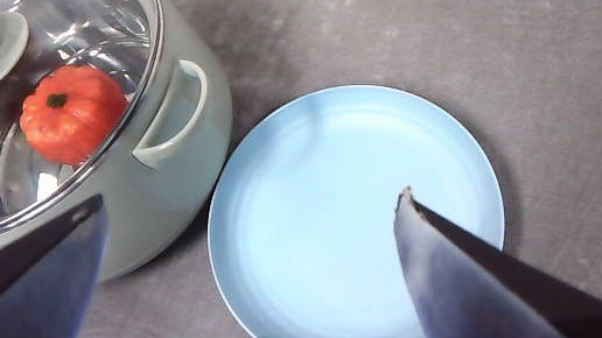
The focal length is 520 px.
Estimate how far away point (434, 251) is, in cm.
10.8
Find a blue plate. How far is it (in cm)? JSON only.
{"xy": [303, 254], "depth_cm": 37.6}
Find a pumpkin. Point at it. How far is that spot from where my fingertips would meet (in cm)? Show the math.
Where the fingertips would meet: at (251, 208), depth ≈ 13.4 cm
Pumpkin: at (75, 107), depth ≈ 38.9 cm
Ahead = object depth − fingertip depth = 38.9 − 13.4 = 25.5 cm
Right of the fingertips ≈ -13.1 cm
Down from the fingertips ≈ -2.5 cm
Distance = √(ahead² + right² + down²) = √(25.5² + (-13.1)² + (-2.5)²) = 28.8 cm
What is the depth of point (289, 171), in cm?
41.2
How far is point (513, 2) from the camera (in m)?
0.411
